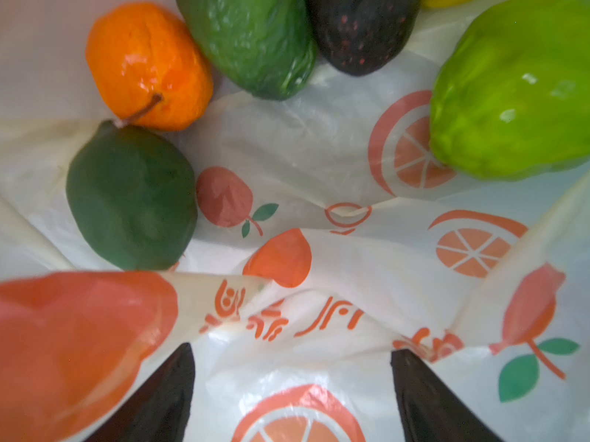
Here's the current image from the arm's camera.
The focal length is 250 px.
**Estimate the camera-relative 3D coordinates of the dark avocado. Units: centimetres. Axes: x right, y down, z forward.**
(2.9, -7.7, 11.4)

